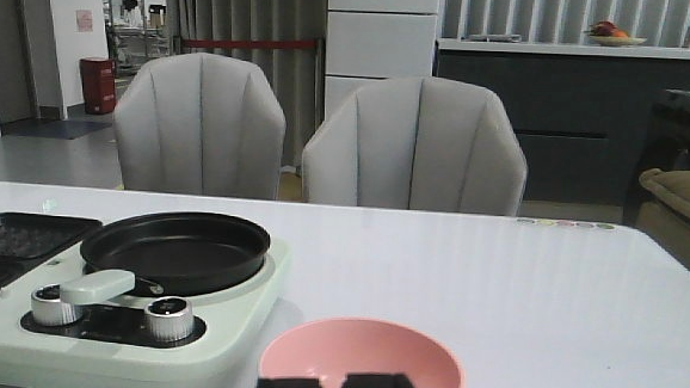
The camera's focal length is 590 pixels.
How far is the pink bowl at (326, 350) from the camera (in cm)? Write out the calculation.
Actual size ≈ 13.2 cm
Opposite edges: (261, 359), (462, 370)
Size in pixels = √((462 - 261)² + (370 - 359)²) = 201 px
Distance from the camera = focal length · actual size / size in pixels = 590 · 13.2 / 201 = 38.7 cm
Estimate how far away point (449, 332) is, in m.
0.554
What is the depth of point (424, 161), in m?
1.329
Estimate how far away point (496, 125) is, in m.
1.234
